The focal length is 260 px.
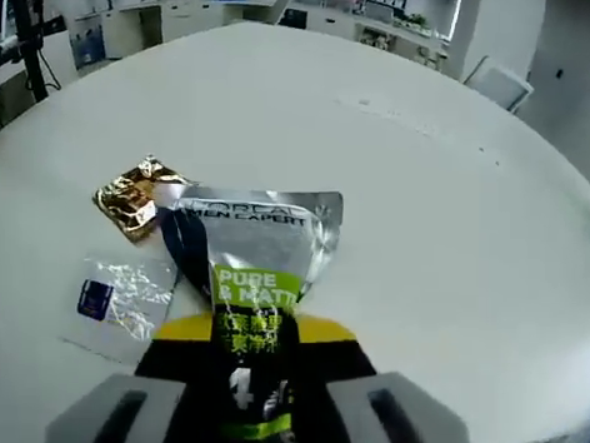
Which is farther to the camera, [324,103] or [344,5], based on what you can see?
[344,5]

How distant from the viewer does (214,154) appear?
0.675 ft

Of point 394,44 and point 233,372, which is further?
point 394,44

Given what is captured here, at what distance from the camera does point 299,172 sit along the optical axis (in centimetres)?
20.7

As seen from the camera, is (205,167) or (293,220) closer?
(293,220)

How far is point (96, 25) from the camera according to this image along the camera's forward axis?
1.943 metres

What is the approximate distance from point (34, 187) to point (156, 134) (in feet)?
0.439

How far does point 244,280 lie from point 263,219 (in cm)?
3.5

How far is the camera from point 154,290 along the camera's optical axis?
12.4 cm

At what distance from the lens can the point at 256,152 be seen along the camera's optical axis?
216 mm

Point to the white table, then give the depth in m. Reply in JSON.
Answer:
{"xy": [459, 215], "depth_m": 0.209}

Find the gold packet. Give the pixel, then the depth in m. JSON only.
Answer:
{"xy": [133, 199], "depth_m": 0.160}

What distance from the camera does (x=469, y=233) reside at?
19.7 cm

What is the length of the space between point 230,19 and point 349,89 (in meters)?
2.302

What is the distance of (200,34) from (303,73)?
40.8 cm

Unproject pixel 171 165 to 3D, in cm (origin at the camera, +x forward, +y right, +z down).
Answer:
(18.9, -9.7, -4.4)

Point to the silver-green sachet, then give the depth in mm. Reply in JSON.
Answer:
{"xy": [256, 278], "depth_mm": 110}

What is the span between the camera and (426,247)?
17.8cm

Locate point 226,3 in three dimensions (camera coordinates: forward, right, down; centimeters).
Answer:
(164.6, -52.2, -190.1)

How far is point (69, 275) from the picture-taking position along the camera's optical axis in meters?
0.114
